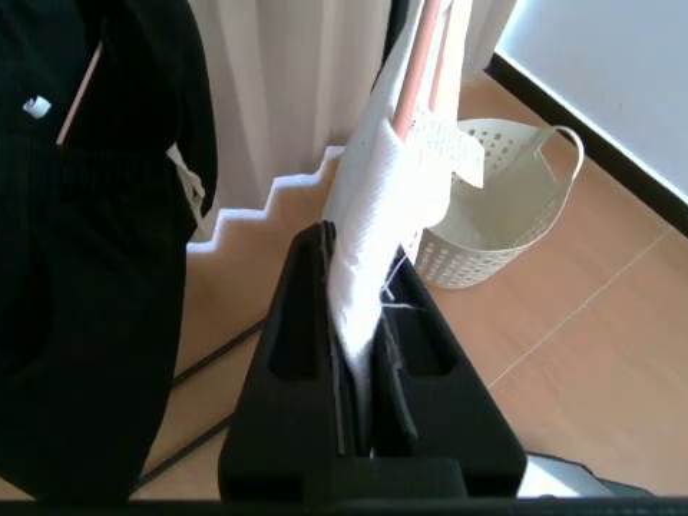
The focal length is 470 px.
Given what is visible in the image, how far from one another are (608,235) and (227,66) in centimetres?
112.9

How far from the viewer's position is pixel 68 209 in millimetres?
304

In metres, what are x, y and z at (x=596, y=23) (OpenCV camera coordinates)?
(0.633, -0.591, 1.227)

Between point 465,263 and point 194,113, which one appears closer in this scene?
point 194,113

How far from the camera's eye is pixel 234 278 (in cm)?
122.8

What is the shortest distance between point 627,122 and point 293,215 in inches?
36.70

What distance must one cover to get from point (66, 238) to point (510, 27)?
4.756 feet

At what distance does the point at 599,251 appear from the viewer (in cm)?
135.4

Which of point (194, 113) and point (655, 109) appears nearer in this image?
point (194, 113)

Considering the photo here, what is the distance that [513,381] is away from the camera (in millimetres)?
1192

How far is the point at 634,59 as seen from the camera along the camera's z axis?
1.21 meters

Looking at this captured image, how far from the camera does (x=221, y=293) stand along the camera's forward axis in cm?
120.8

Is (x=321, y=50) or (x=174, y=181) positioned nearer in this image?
(x=174, y=181)

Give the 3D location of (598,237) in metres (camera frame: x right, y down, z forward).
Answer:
(0.712, -0.059, 1.376)

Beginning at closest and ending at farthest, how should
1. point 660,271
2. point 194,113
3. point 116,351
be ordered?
point 116,351 < point 194,113 < point 660,271

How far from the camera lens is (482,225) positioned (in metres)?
1.30

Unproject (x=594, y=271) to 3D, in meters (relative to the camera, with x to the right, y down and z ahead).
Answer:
(0.675, 0.036, 1.326)

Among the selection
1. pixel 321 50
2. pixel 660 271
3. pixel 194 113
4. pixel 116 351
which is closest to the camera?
pixel 116 351

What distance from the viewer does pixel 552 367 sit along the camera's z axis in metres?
1.21

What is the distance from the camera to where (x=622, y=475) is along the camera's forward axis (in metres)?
1.09

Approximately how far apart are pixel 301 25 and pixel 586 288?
0.99 meters

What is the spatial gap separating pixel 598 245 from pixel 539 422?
1.750ft

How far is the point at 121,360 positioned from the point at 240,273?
2.804ft
